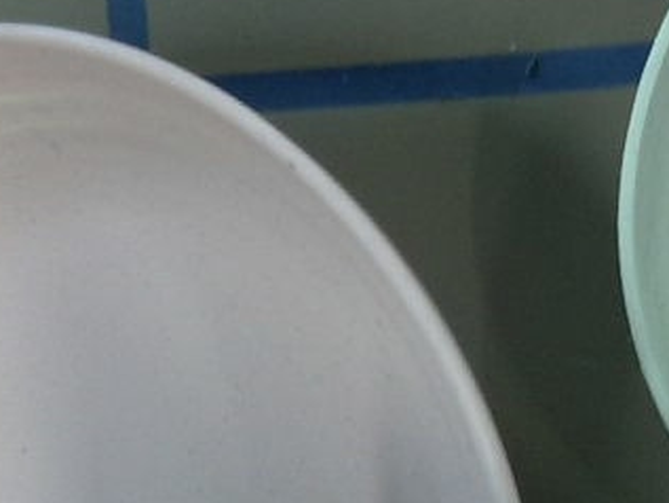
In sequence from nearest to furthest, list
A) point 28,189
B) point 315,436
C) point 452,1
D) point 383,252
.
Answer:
point 383,252, point 315,436, point 28,189, point 452,1

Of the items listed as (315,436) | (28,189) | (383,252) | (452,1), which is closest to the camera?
(383,252)

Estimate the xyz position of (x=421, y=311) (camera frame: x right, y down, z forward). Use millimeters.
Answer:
(14, 10, 158)

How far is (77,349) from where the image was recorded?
215mm

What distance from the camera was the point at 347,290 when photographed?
17.7 centimetres

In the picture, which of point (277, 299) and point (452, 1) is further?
point (452, 1)

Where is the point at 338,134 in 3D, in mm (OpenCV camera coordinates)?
(1, -30, 255)

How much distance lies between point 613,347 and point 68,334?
5.18 inches

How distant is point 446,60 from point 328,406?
105 mm

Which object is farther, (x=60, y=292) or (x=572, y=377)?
(x=572, y=377)

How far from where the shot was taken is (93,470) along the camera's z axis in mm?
216

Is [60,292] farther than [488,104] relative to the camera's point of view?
No

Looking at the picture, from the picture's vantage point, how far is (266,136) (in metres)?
0.177

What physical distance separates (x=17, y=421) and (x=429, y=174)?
0.371 ft

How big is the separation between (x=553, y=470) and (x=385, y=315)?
10.3 cm

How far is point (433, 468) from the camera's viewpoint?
16.9 centimetres

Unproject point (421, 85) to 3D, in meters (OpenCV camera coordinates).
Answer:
(0.022, -0.042, 0.251)

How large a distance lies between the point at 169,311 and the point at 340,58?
8.6 centimetres

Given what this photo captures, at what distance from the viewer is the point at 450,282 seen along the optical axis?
252 mm

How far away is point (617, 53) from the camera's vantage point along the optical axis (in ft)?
0.791

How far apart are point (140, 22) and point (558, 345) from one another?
0.137 metres

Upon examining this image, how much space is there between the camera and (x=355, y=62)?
0.253m

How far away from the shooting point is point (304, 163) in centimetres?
17.4
